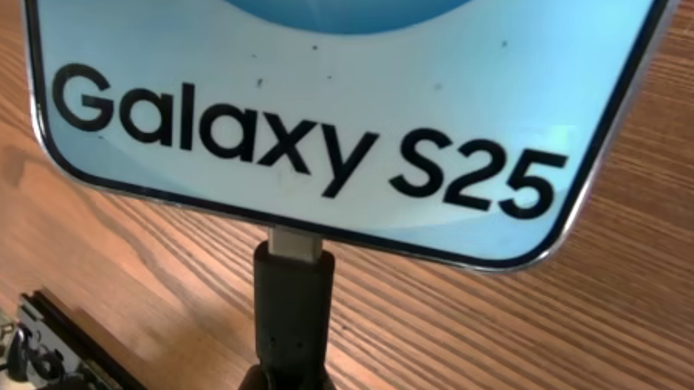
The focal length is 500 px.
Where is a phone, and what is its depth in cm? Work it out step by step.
Location: (353, 84)
Opposite edges: (31, 99), (629, 99)
Span in pixels = 629 − 31 = 598 px
Real span ≈ 6.8 cm
Distance from the camera = focal length × real span / span in pixels = 500 × 6.8 / 598 = 5.7 cm
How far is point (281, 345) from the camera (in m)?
0.085
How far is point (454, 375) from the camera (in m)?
0.270
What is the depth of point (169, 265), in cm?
39.5
